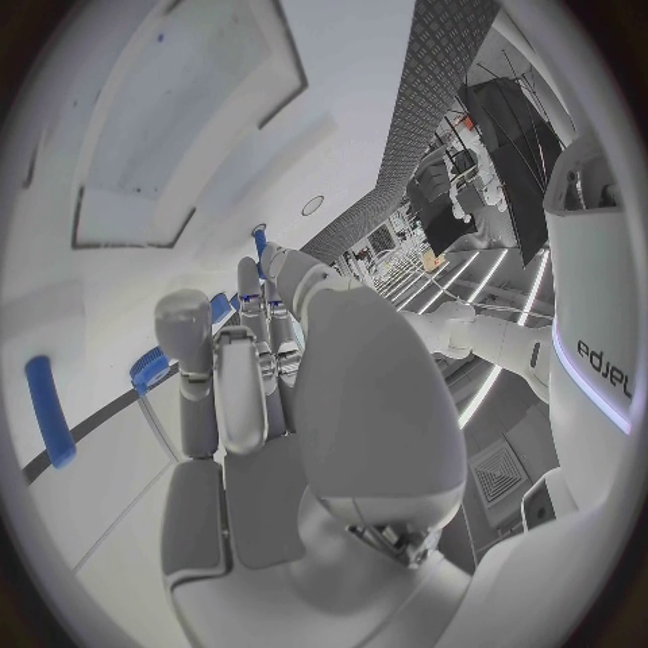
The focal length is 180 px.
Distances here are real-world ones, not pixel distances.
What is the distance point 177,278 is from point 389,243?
2587mm

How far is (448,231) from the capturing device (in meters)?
2.471

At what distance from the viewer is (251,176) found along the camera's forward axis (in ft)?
0.236

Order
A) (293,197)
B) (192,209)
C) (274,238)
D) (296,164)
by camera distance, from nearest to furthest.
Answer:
(192,209) → (296,164) → (293,197) → (274,238)

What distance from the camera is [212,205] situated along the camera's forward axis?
0.069 metres

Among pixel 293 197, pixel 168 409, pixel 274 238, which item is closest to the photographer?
pixel 293 197

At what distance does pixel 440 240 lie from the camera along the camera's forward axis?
2.505 m

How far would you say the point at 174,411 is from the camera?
0.814 metres

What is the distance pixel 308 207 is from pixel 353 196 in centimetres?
7.9

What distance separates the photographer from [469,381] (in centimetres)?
266.9

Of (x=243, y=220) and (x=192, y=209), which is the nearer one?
(x=192, y=209)

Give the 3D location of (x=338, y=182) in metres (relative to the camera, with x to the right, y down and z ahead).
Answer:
(0.018, -0.097, 0.140)

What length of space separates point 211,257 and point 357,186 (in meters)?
0.157

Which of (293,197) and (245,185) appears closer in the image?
(245,185)

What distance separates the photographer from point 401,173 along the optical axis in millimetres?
227

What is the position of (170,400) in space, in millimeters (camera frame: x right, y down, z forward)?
(-845, 355, 814)

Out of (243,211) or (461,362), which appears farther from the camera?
(461,362)

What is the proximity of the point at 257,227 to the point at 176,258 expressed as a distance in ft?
0.186

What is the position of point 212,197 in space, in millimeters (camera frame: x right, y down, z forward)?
(-46, -44, 65)

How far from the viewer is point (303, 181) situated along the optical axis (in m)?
0.105

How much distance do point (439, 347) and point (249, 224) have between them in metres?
0.455

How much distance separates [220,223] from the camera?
84mm
